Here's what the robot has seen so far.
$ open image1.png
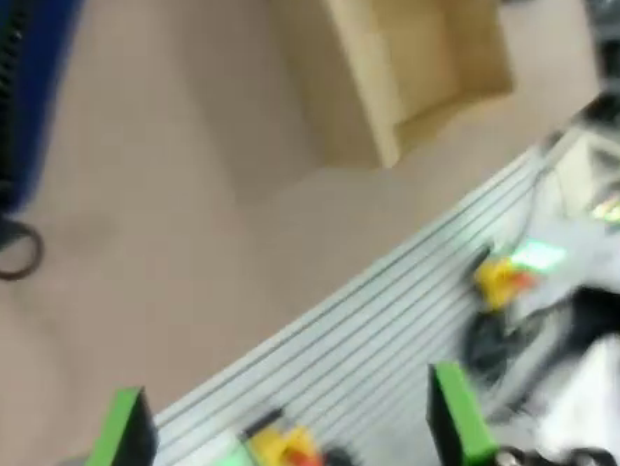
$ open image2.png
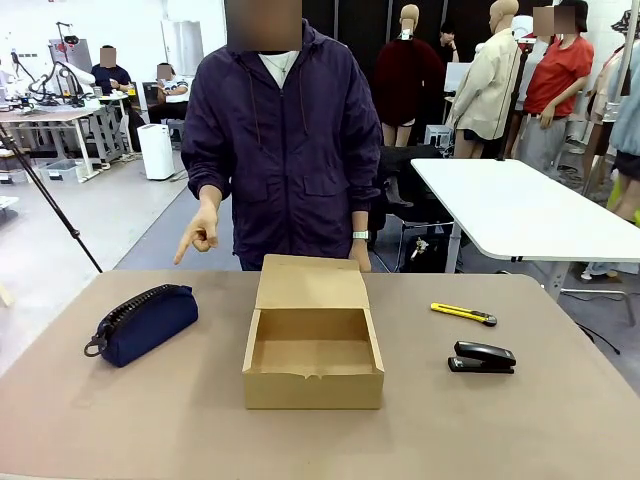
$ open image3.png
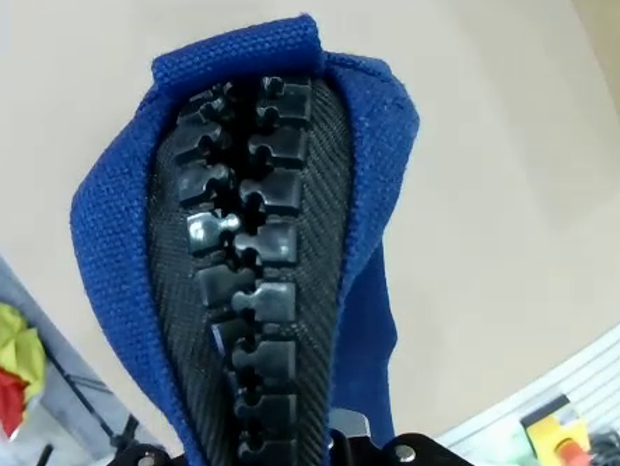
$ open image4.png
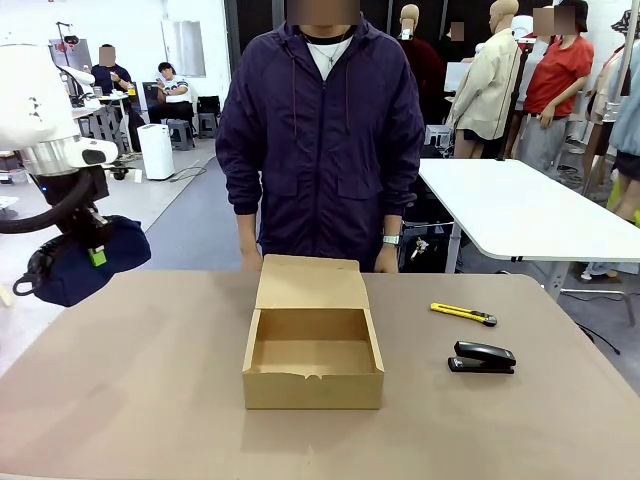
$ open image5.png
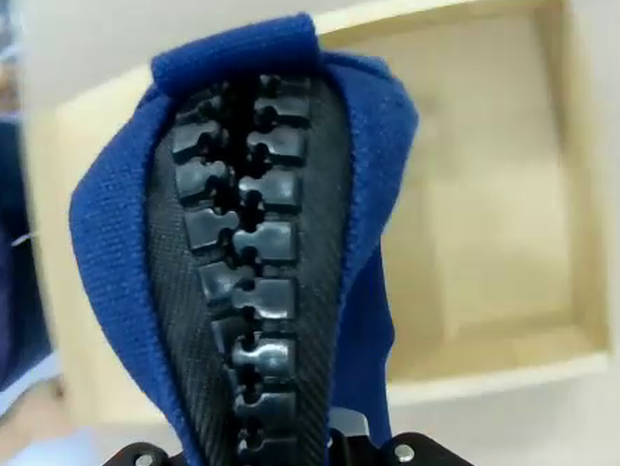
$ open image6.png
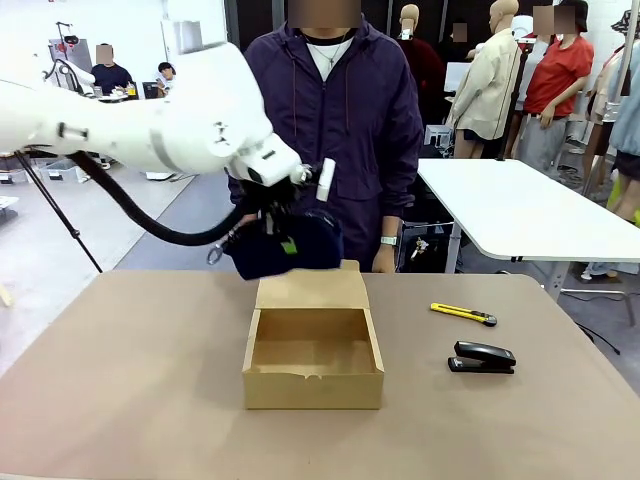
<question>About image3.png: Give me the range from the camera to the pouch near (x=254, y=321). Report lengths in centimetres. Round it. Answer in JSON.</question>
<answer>{"result_cm": 8}</answer>
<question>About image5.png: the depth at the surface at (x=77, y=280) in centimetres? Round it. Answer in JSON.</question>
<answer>{"result_cm": 35}</answer>
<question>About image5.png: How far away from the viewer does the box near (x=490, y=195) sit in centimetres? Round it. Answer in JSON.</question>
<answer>{"result_cm": 36}</answer>
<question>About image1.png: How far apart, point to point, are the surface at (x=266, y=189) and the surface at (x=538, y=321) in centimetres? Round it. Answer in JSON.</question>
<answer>{"result_cm": 82}</answer>
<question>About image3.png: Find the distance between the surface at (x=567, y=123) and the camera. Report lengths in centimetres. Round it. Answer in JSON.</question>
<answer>{"result_cm": 36}</answer>
